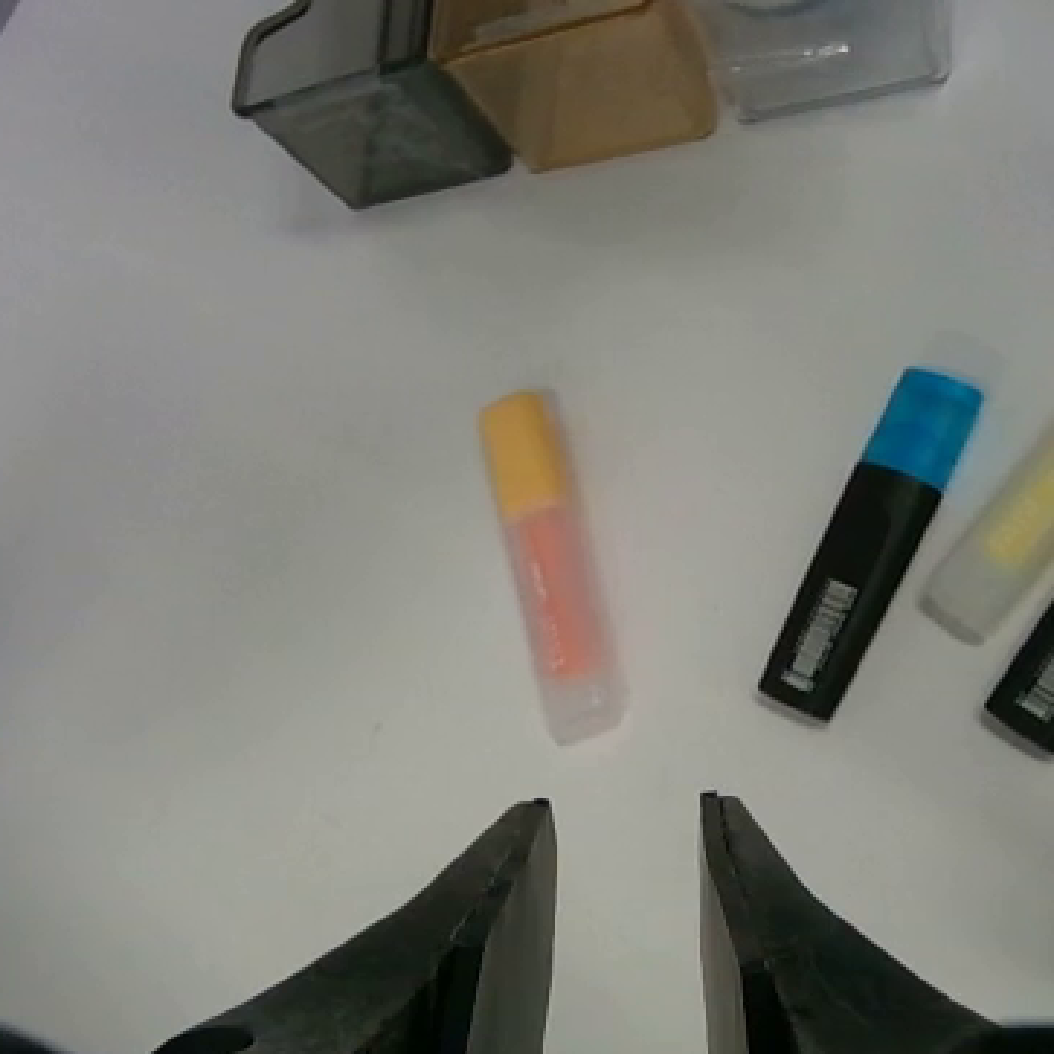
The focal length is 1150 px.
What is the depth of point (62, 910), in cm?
42.0
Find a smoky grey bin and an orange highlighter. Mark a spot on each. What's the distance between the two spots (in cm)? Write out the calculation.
Smoky grey bin: pixel (346, 97), depth ≈ 38.3 cm
Orange highlighter: pixel (550, 561), depth ≈ 36.0 cm
Difference across the image ≈ 17.4 cm
Depth difference = 38.3 − 36.0 = 2.3 cm
Distance = √(difference across the image² + depth difference²) = √(17.4² + 2.3²) = 17.6 cm
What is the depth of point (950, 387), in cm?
32.5
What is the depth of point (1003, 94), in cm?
35.7
